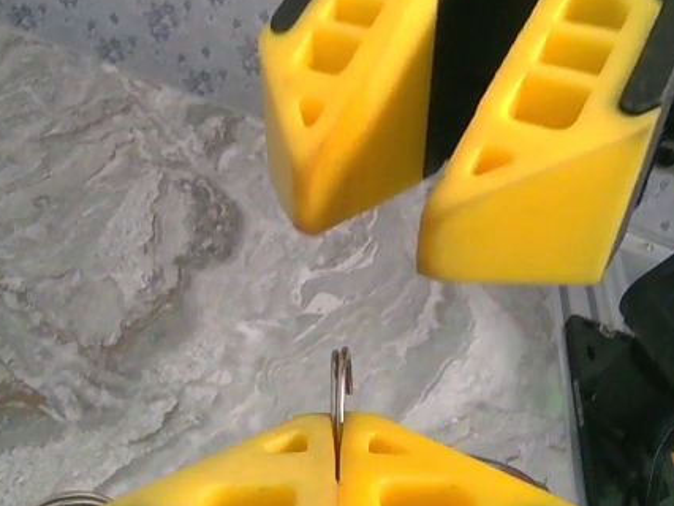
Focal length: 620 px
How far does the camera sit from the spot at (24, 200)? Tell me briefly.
The spot at (24, 200) is at a depth of 47.3 centimetres.
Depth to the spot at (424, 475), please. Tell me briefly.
The spot at (424, 475) is at a depth of 7.3 centimetres.
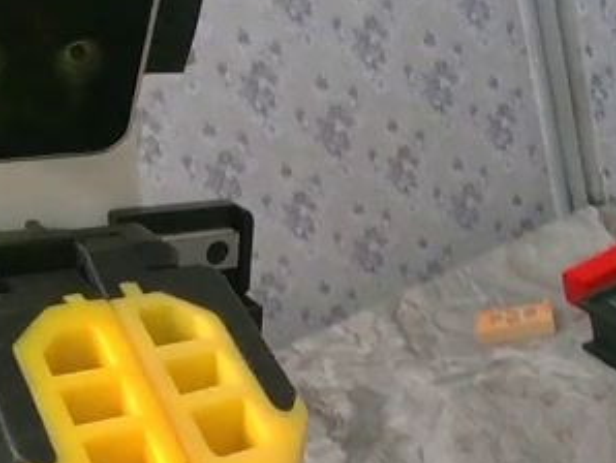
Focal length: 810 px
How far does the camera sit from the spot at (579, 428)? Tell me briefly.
The spot at (579, 428) is at a depth of 54.4 centimetres.
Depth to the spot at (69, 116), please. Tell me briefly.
The spot at (69, 116) is at a depth of 15.6 centimetres.
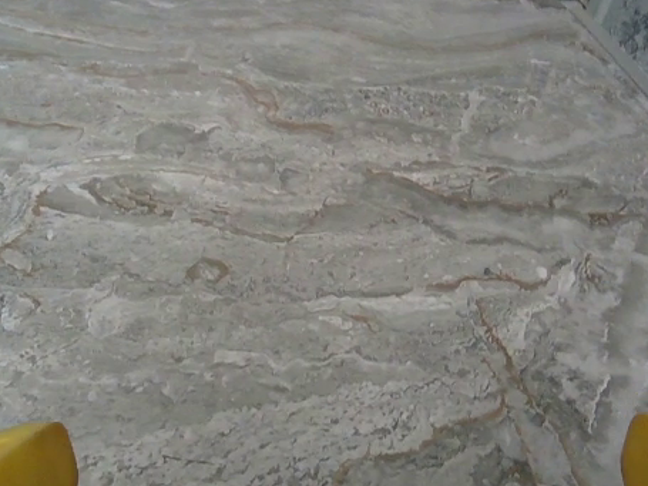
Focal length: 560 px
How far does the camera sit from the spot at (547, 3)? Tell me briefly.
The spot at (547, 3) is at a depth of 35.9 centimetres.
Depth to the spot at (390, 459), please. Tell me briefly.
The spot at (390, 459) is at a depth of 15.9 centimetres.
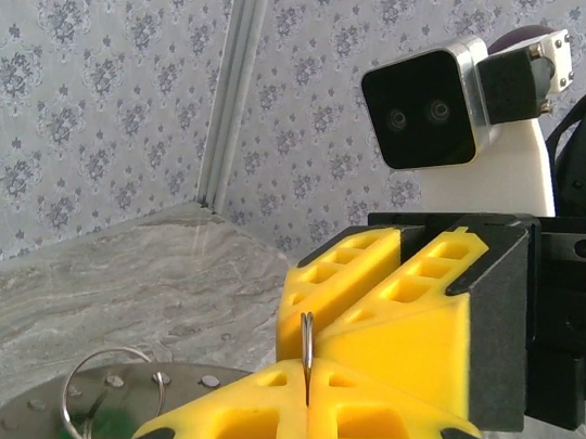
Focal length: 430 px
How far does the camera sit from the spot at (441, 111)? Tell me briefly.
The spot at (441, 111) is at a depth of 15.1 centimetres.
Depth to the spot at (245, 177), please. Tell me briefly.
The spot at (245, 177) is at a depth of 84.9 centimetres.
